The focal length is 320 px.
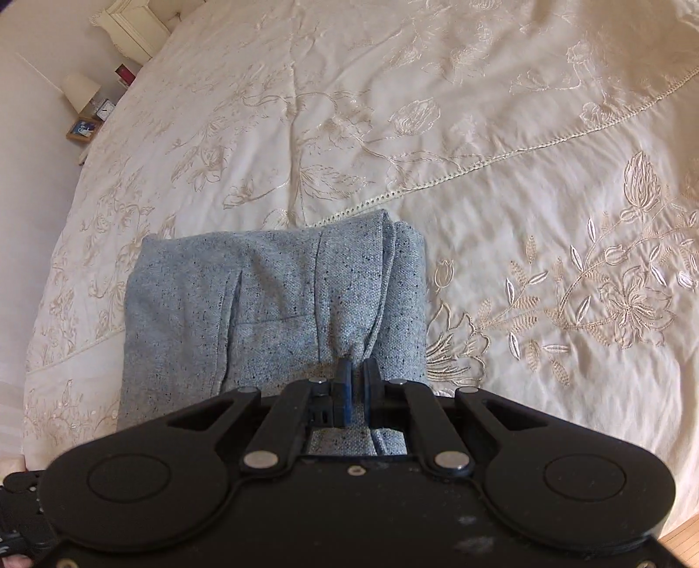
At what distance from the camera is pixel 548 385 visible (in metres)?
0.16

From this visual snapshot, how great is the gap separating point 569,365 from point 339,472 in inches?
6.51

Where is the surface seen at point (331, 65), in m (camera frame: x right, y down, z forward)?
(-0.035, -0.299, 0.362)

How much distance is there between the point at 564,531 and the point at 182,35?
156.0 cm

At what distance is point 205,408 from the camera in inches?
3.08

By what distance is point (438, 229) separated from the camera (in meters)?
0.22

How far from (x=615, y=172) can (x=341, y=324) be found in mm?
237

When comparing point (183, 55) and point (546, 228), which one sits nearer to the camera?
point (546, 228)

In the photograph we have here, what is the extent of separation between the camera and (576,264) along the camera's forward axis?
0.18 meters

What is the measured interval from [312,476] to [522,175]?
24.1 cm

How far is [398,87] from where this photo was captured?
0.30m

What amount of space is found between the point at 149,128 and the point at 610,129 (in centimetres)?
81.3

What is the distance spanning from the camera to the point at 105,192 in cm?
52.6

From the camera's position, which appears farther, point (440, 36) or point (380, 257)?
point (440, 36)

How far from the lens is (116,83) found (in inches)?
46.37

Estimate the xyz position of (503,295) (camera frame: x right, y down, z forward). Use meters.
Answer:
(0.091, 0.004, 0.191)

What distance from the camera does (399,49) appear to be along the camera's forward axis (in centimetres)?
32.9

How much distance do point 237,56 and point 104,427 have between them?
0.71 metres

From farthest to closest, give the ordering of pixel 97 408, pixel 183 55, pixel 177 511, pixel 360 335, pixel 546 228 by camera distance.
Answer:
pixel 183 55 > pixel 97 408 > pixel 546 228 > pixel 360 335 > pixel 177 511

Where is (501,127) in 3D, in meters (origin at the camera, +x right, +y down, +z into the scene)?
(0.123, -0.138, 0.236)

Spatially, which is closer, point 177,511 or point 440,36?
point 177,511

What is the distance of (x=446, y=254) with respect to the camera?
0.21 meters

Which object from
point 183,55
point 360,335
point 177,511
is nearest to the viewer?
point 177,511
